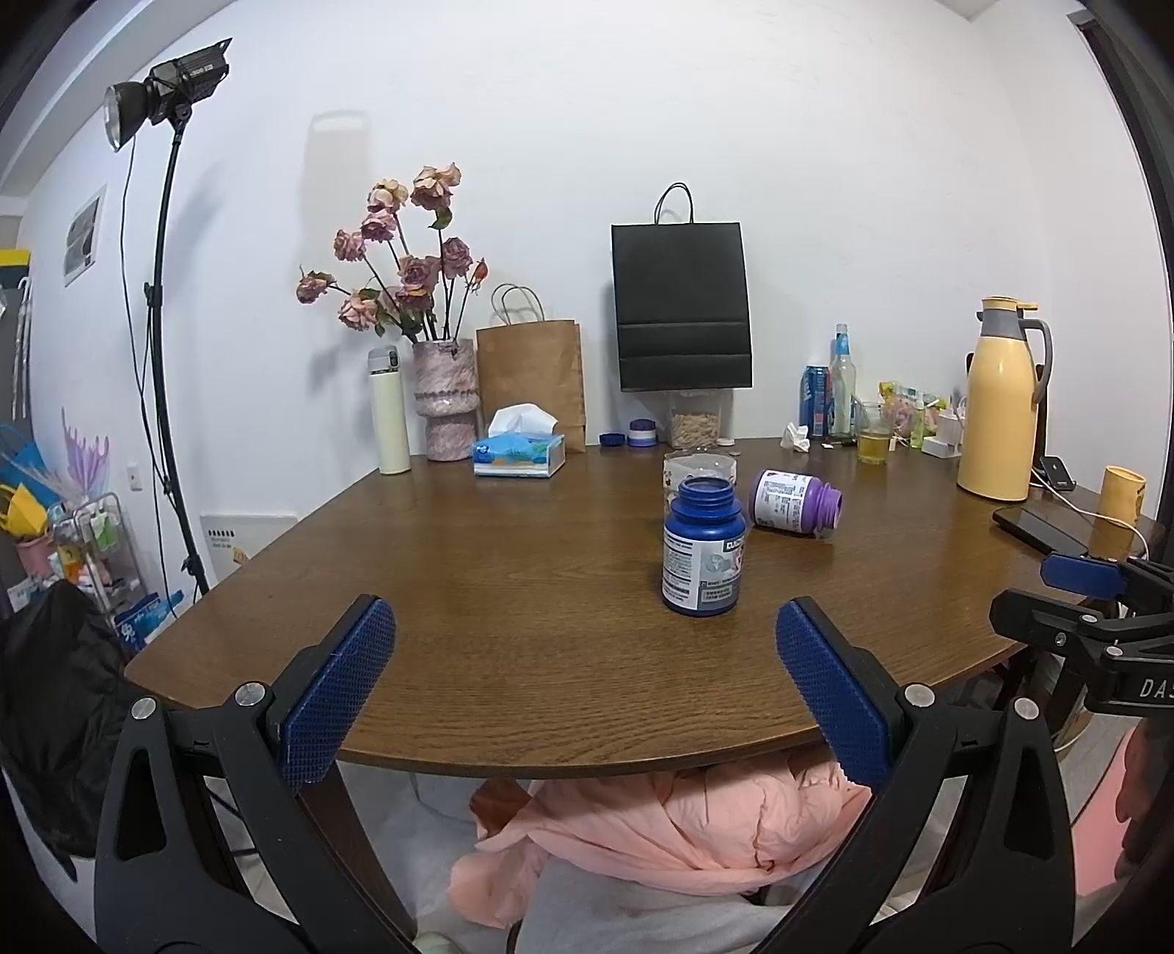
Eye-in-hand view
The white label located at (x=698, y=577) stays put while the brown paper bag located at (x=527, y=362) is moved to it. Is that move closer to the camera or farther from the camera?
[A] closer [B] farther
A
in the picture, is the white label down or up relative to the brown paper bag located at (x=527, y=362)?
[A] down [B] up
A
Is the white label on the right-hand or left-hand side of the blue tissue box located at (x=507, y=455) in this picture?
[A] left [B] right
B
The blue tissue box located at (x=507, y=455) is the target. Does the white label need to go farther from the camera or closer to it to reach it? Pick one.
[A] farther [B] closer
A
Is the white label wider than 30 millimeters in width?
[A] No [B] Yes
B
